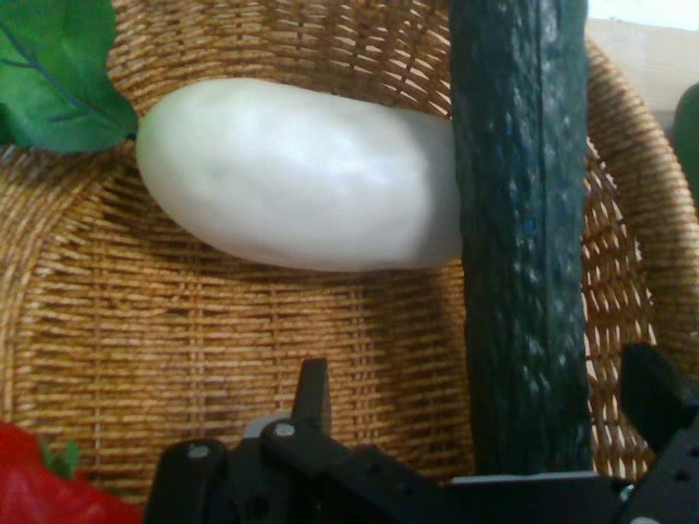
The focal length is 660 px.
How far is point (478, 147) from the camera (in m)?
0.19
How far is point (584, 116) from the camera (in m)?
0.19
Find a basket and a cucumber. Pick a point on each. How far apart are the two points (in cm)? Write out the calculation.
Basket: pixel (146, 338), depth ≈ 23.6 cm
Cucumber: pixel (518, 51), depth ≈ 17.8 cm
Difference across the image ≈ 14.4 cm
Depth difference = 23.6 − 17.8 = 5.8 cm
Total distance = √(difference across the image² + depth difference²) = √(14.4² + 5.8²) = 15.5 cm
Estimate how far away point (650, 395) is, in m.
0.15
